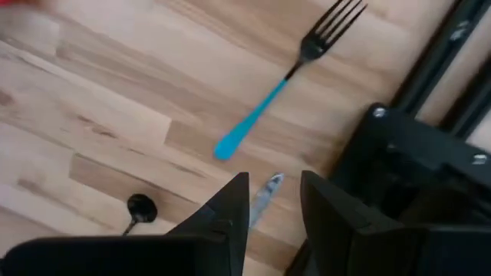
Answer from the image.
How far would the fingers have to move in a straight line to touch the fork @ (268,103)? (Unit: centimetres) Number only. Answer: 16.2
